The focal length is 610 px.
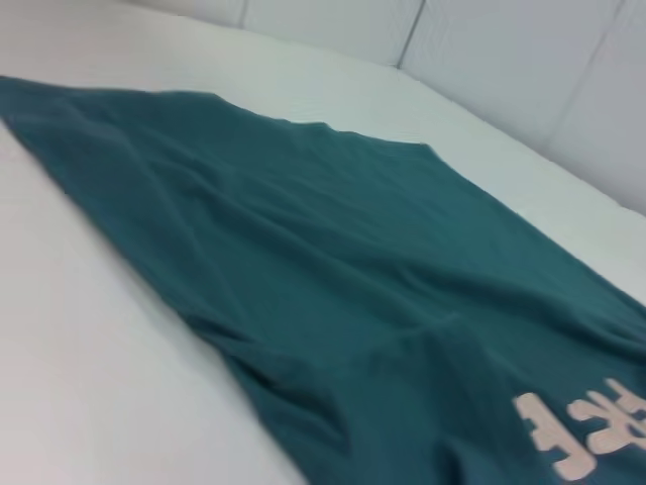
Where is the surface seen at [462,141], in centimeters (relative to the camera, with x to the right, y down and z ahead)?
(22.2, -16.0, 93.5)

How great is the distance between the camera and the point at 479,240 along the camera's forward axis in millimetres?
587

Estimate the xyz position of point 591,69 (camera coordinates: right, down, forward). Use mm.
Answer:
(448, -290, 1011)

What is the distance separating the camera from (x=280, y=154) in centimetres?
60.4

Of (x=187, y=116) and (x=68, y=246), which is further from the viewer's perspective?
(x=187, y=116)

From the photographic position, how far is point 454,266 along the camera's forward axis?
1.553 ft

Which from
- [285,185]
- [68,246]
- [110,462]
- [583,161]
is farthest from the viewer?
[583,161]

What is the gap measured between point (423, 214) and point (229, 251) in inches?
9.97

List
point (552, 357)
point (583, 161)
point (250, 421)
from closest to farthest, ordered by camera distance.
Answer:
1. point (250, 421)
2. point (552, 357)
3. point (583, 161)

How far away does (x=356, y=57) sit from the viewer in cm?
124.2

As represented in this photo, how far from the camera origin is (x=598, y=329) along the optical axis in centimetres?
46.3

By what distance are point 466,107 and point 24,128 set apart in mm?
918

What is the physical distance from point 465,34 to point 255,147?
0.760 meters

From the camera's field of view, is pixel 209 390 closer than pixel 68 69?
Yes

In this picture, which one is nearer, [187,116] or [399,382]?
[399,382]

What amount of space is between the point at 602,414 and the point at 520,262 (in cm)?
21.1

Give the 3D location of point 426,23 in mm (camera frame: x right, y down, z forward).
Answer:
(225, -458, 1268)

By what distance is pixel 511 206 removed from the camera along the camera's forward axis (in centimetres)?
72.5

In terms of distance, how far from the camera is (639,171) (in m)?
0.958

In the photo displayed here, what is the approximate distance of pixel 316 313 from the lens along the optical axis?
0.376 m

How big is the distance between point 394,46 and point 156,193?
0.991 meters

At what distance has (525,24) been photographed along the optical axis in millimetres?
1101

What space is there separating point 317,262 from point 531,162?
2.169 feet
